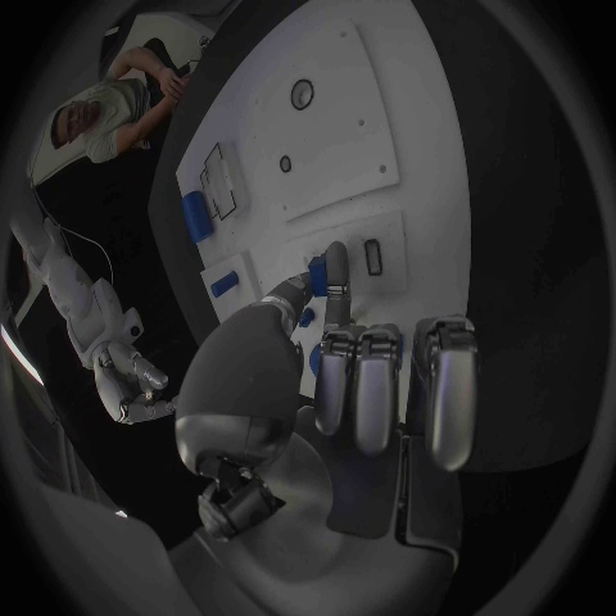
[request] Estimate depth: the point at x=179, y=338. (in centimeters)
[reply] around 87.3 cm
[request] Now determine: the point at x=209, y=223 or the point at x=333, y=195, which is farther from the camera?
[reply] the point at x=209, y=223
[request] Now find how far the point at x=177, y=245 is from the point at x=179, y=338. (in centimeters)
[reply] around 75.0 cm
[request] How far away does the point at x=451, y=271 sit from the point where this was shot, in centimeters?
[reply] around 10.7 cm
[request] is the point at x=177, y=245 nearer to camera compared to the point at x=253, y=202
[reply] no
